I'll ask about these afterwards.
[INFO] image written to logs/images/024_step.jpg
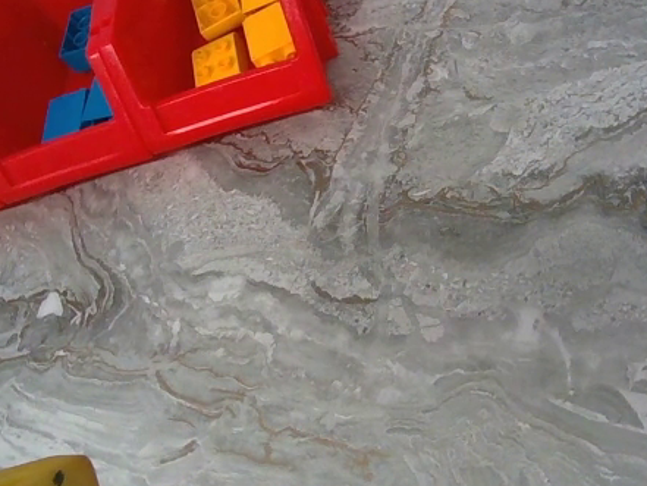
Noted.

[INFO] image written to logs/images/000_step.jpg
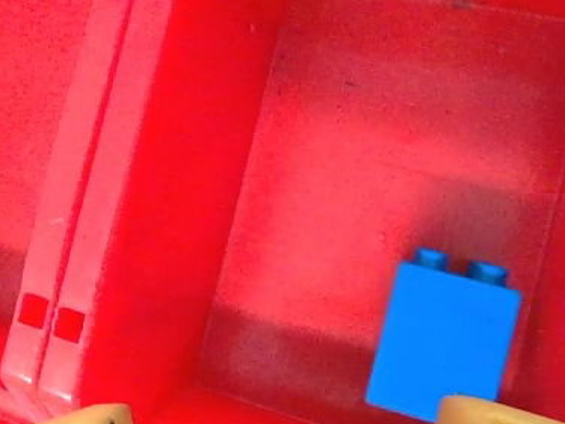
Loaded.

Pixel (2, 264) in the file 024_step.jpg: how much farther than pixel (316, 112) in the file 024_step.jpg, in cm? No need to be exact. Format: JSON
{"estimate_cm": 6}
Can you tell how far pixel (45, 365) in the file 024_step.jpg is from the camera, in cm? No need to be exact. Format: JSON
{"estimate_cm": 37}
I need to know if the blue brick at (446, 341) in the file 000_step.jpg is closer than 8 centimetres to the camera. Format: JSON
{"estimate": false}
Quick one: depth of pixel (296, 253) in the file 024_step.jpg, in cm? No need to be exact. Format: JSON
{"estimate_cm": 33}
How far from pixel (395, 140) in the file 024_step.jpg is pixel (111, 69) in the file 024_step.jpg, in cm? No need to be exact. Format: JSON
{"estimate_cm": 17}
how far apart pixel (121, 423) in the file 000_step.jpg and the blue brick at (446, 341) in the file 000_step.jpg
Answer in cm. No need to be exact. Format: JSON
{"estimate_cm": 9}
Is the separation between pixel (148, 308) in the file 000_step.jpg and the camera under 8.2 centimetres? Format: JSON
{"estimate": false}
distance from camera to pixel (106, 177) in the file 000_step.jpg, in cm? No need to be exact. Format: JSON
{"estimate_cm": 13}
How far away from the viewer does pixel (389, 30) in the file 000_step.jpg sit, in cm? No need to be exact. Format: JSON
{"estimate_cm": 19}
